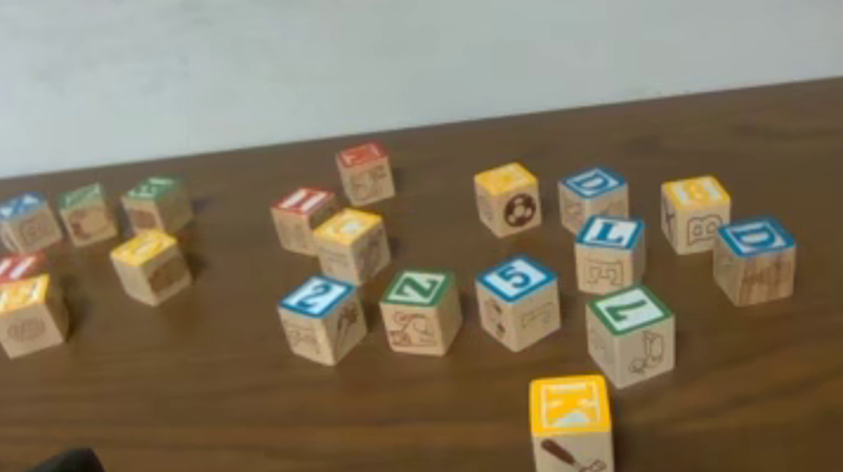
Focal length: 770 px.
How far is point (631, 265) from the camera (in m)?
0.386
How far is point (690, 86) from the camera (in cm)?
60.7
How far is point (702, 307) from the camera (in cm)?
38.3
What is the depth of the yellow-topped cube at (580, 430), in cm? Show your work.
Physical size ≈ 2.9 cm
Edge pixels: (531, 434), (609, 428)
Size in the image = √((609 - 531)² + (434 - 428)²) = 78 px
Distance = focal length × physical size / size in the image = 770 × 2.9 / 78 = 28.6 cm
